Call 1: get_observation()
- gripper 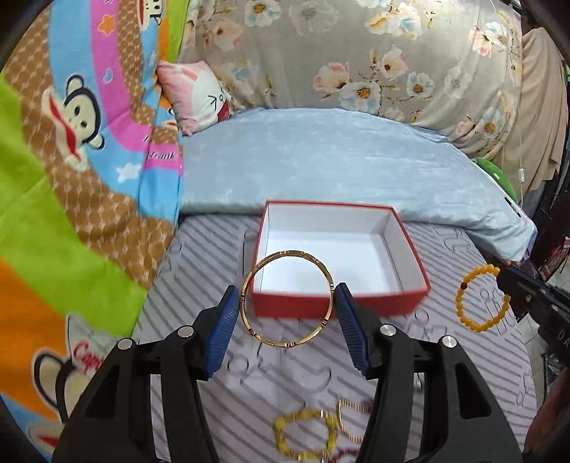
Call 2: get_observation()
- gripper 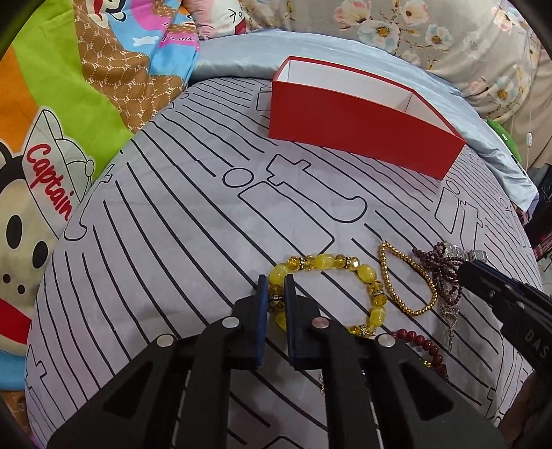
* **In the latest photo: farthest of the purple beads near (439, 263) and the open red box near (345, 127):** The open red box.
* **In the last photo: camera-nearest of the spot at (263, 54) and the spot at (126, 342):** The spot at (126, 342).
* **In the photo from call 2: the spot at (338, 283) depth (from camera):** 13 centimeters.
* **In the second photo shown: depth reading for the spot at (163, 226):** 14 centimeters.
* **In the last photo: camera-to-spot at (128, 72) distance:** 23 centimeters.
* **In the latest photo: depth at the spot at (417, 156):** 20 centimeters.
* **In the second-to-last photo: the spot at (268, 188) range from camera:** 45 centimeters.
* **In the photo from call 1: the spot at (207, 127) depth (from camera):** 80 centimeters.
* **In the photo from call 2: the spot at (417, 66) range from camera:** 73 centimeters.
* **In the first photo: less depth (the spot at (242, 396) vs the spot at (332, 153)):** The spot at (242, 396).
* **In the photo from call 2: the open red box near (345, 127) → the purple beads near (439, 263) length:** 15 centimeters.
